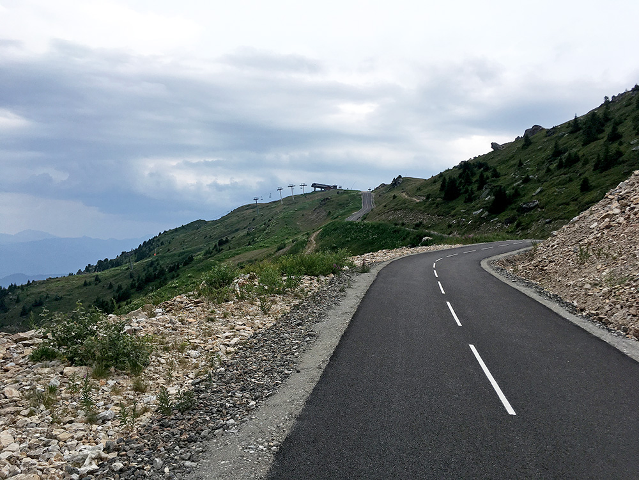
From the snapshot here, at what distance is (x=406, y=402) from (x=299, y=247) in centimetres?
6377

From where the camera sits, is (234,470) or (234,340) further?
(234,340)

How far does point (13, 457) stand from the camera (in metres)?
4.47

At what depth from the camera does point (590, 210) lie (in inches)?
763

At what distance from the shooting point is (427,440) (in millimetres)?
5145

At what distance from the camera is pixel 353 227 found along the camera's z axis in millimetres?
66375

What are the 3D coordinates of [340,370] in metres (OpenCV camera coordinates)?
(0.42, 2.63, 7.48)

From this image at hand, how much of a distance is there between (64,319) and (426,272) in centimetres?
1708

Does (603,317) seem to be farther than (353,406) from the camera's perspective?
Yes

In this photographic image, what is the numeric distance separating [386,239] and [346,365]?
47.6 m

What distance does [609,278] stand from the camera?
496 inches

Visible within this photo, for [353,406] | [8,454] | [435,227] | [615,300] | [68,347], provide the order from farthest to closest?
1. [435,227]
2. [615,300]
3. [68,347]
4. [353,406]
5. [8,454]

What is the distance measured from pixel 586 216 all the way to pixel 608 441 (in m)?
17.3

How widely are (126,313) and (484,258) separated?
77.1ft

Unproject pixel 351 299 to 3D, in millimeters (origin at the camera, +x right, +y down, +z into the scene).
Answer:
(1197, 2238, 14000)

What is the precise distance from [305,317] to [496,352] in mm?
5452

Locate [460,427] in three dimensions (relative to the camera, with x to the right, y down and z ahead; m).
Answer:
(2.08, 2.77, 5.45)

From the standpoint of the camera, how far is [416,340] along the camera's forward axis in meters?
9.30

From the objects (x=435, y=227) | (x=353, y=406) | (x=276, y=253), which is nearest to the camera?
(x=353, y=406)

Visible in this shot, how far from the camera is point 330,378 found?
279 inches

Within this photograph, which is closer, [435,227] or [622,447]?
[622,447]

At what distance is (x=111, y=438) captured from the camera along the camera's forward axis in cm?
521

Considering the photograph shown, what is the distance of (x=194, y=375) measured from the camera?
288 inches
